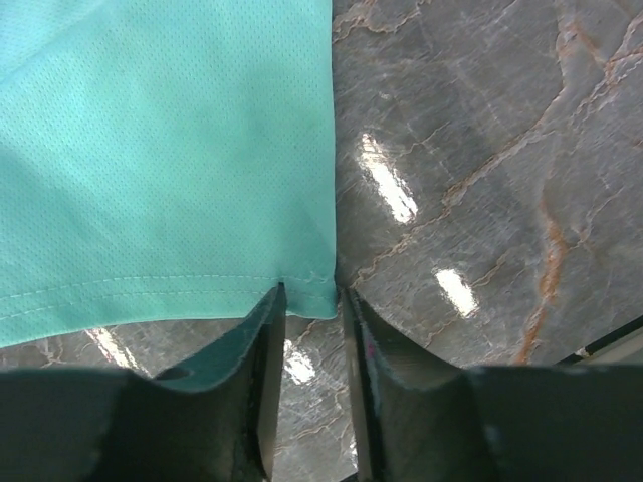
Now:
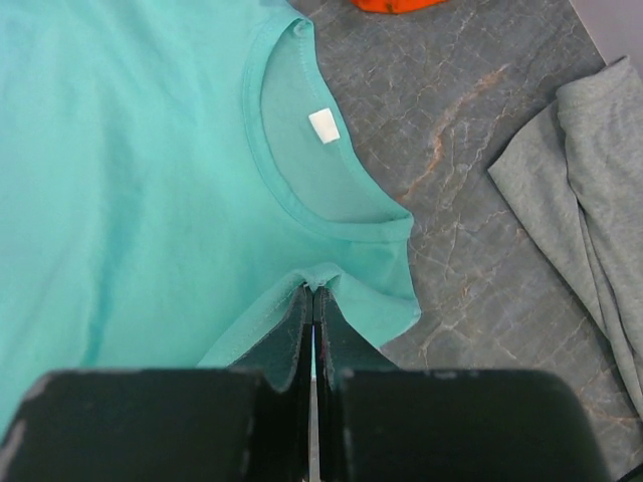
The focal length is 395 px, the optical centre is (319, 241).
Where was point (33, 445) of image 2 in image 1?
on the gripper
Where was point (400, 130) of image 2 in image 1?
out of view
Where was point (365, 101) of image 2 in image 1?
out of view
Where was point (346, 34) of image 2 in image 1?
out of view
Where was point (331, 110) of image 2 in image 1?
out of view
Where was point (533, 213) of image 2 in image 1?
out of view
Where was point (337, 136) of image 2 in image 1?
out of view
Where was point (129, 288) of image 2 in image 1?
out of view
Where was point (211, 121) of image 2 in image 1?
out of view
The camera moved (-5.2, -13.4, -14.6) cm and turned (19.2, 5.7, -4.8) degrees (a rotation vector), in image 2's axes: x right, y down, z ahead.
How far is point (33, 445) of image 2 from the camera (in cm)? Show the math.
In image 1: it moves with the camera, so can't triangulate
Estimated depth ≈ 3.0 cm
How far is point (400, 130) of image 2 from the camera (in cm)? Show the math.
In image 1: out of view, so can't triangulate
Estimated depth ≈ 31.8 cm
